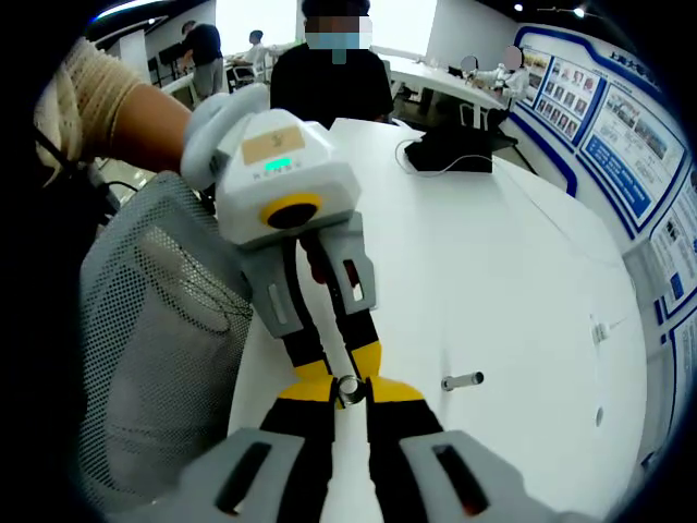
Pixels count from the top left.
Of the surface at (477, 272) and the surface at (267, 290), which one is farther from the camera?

the surface at (477, 272)

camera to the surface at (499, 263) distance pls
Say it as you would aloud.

twelve inches

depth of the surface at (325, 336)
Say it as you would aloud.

nine inches

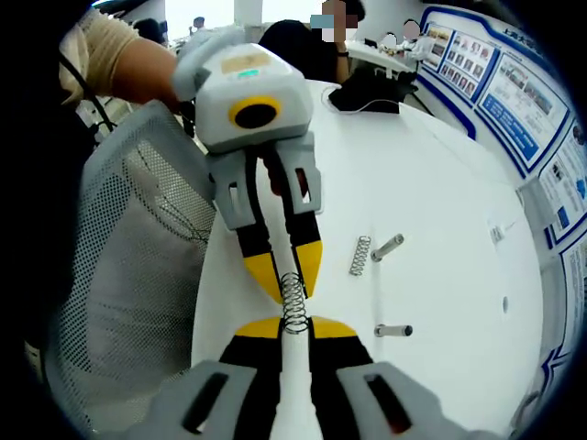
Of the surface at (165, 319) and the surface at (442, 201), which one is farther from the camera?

the surface at (442, 201)

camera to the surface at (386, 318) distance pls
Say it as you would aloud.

eight inches

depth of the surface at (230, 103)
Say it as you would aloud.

three inches

